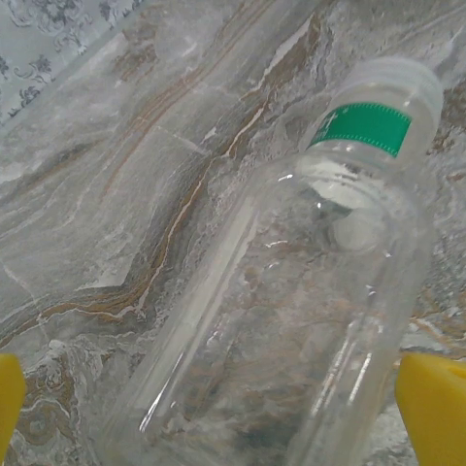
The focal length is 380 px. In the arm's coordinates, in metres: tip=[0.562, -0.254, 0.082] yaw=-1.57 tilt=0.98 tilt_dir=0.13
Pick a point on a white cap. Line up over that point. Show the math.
White cap: pixel (408, 75)
Going straight down, the gripper lands at: (235, 402)
Gap right in the picture ≈ 0.073 m
Gap up in the picture ≈ 0.101 m
Picture right, in the arm's axes = (cos(yaw), sin(yaw)) = (cos(-1.57), sin(-1.57)) = (0.001, -1.000)
Picture up, in the arm's axes = (-sin(yaw), cos(yaw)) = (1.000, 0.001)
Move = gap right * picture right + gap up * picture up = 0.073 * (0.001, -1.000) + 0.101 * (1.000, 0.001) = (0.101, -0.073) m
Goal = tip + move = (0.562, -0.254) + (0.101, -0.073) = (0.663, -0.327) m
Distance to move = sqrt(0.101^2 + (-0.073)^2) = 0.125 m
Already lined up (within 0.02 m)? 0.125 >= 0.02, so no
